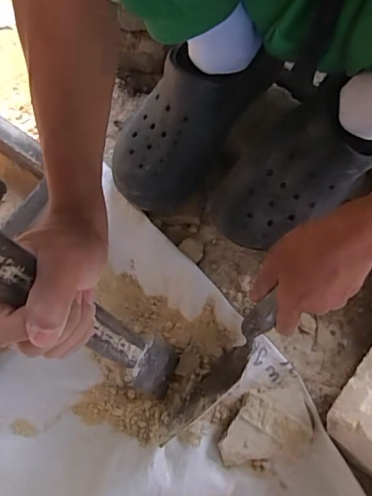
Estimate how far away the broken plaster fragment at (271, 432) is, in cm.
47.9
